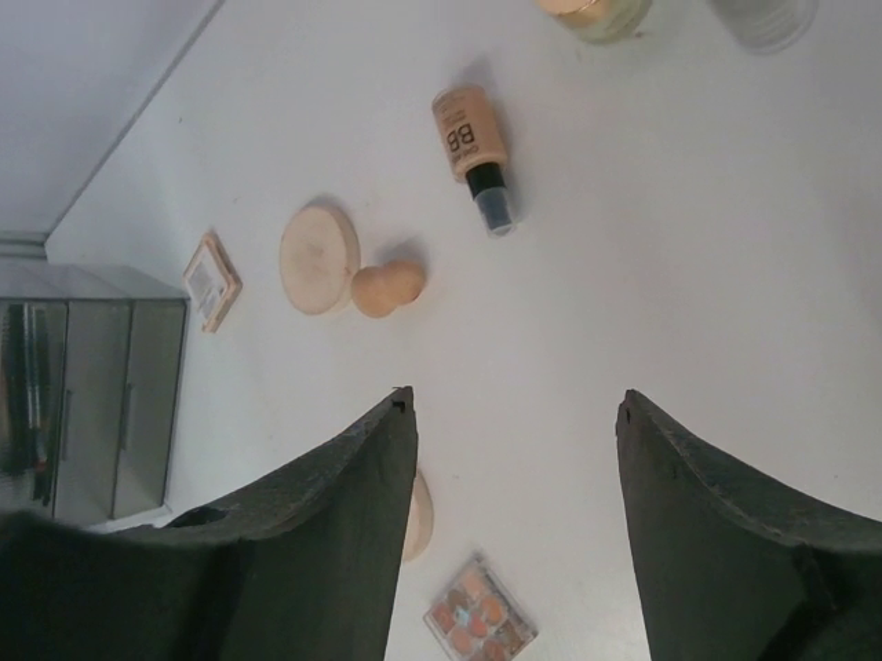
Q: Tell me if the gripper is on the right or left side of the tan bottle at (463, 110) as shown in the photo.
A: right
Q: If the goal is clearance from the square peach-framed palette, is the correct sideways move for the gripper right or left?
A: right
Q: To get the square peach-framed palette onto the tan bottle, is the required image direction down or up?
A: up
